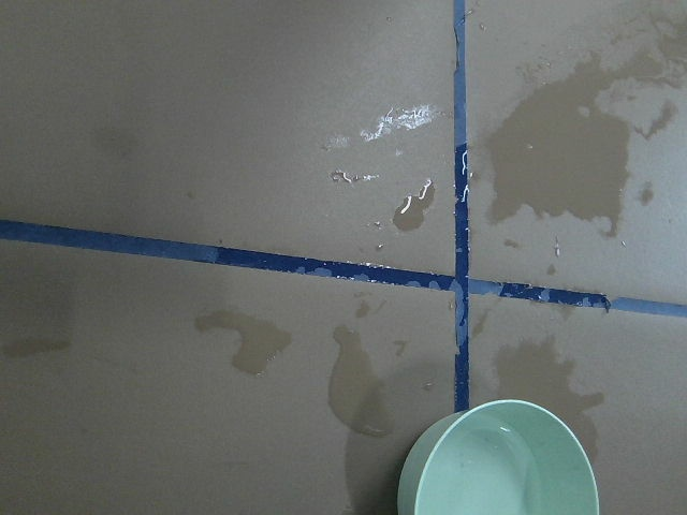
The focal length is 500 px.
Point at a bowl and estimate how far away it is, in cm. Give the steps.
Position in the image: (501, 456)
Opposite edges: (407, 457), (586, 457)
Apparent span = 586 - 407 = 179 px
Real span ~ 10.6 cm
Depth = focal length * real span / apparent span = 500 * 10.6 / 179 = 29.6 cm
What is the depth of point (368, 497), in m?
0.287
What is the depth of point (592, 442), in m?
0.344
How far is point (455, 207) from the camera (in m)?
0.341
